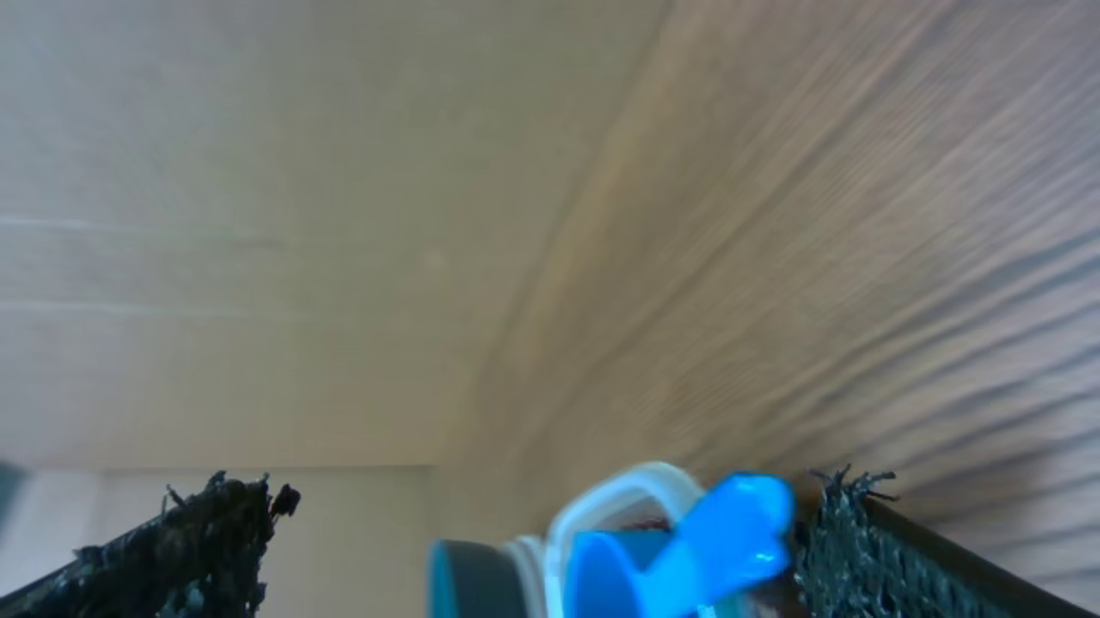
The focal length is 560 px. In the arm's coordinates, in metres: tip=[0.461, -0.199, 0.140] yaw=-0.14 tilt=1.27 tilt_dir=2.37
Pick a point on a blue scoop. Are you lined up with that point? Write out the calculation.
Blue scoop: pixel (643, 574)
Where the gripper would land if lowered straight down: (1074, 474)
Gap right in the picture ~ -0.097 m
Gap up in the picture ~ -0.045 m
Picture right, in the arm's axes = (cos(yaw), sin(yaw)) = (cos(-0.14), sin(-0.14)) = (0.990, -0.140)
Picture up, in the arm's axes = (-sin(yaw), cos(yaw)) = (0.140, 0.990)
Move = gap right * picture right + gap up * picture up = -0.097 * (0.990, -0.140) + (-0.045) * (0.140, 0.990) = (-0.102, -0.031) m
Target = tip + move = (0.461, -0.199) + (-0.102, -0.031) = (0.359, -0.230) m
Distance to move = sqrt((-0.102)**2 + (-0.031)**2) = 0.107 m
Lined up (within 0.02 m)? 0.107 >= 0.02, so no
